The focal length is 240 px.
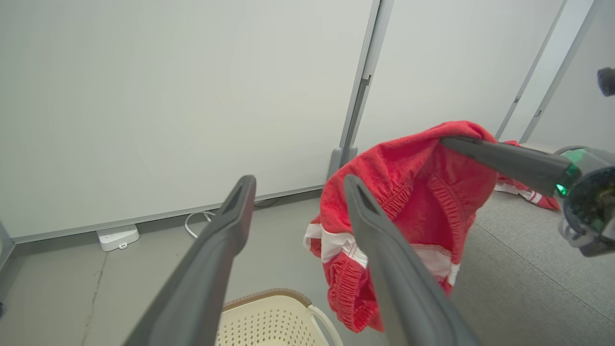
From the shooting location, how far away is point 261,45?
0.58m

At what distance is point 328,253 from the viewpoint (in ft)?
0.67

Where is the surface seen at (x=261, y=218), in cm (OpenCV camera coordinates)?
(-16.4, 18.4, 82.3)

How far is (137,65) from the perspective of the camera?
480 mm

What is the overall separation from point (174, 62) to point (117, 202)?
38.9cm

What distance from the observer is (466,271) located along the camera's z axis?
0.40m

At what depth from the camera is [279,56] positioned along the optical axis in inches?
24.04

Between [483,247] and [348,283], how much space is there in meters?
0.33

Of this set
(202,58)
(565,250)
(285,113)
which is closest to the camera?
(565,250)

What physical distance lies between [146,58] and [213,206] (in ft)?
1.44

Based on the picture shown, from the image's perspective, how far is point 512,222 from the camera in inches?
15.47

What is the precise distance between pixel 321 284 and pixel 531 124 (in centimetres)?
142.0

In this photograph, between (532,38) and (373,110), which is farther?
(532,38)

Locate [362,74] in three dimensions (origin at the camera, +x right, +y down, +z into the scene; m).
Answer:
(0.178, -0.300, 0.761)

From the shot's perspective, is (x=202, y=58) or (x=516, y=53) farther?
(x=516, y=53)

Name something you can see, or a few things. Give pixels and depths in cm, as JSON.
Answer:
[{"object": "red garment", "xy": [422, 192], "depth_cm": 20.4}, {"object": "basket", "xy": [269, 321], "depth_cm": 45.5}, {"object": "grey floor", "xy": [143, 269], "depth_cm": 59.1}]

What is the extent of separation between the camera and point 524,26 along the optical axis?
0.97m

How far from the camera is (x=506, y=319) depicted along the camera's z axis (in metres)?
0.34
